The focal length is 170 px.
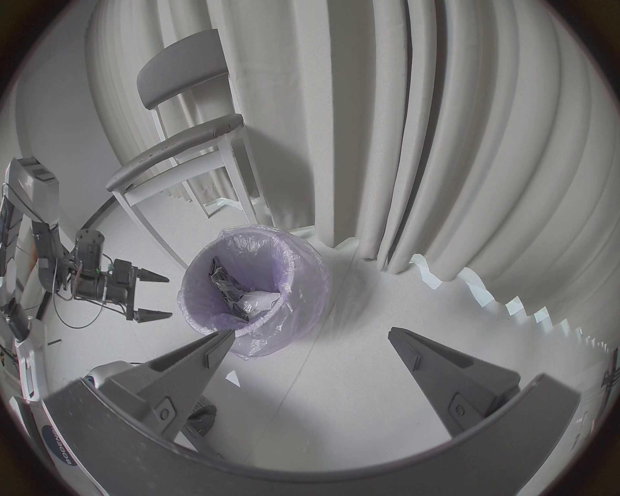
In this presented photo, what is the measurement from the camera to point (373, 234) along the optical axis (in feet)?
1.44

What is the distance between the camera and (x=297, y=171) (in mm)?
475

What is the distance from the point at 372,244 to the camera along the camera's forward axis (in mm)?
466

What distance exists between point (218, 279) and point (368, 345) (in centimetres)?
40.2

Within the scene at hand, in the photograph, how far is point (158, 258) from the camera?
667 millimetres

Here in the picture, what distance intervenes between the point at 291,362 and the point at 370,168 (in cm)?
53.4

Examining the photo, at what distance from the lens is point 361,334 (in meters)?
0.41

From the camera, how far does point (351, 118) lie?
0.29m

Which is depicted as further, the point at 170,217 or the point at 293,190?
the point at 170,217

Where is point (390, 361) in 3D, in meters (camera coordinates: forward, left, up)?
(0.351, -0.208, -0.289)

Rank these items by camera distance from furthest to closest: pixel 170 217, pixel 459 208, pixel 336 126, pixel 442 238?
1. pixel 170 217
2. pixel 442 238
3. pixel 459 208
4. pixel 336 126

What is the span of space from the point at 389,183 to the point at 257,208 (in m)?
0.66

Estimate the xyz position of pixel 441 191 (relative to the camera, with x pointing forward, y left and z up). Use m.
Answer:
(0.261, -0.256, 0.111)

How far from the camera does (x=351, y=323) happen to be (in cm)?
43.2

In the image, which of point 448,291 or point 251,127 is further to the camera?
point 448,291

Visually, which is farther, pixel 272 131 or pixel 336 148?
pixel 272 131

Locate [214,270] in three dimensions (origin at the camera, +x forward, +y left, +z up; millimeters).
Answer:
(339, 211, -49)

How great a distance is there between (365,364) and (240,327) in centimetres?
32.5

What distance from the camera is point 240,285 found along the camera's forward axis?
1.210 ft

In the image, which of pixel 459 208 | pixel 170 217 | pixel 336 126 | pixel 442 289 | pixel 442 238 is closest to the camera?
pixel 336 126

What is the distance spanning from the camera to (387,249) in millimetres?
420

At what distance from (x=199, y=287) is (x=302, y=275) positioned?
22.2 cm

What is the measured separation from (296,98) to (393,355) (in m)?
0.69
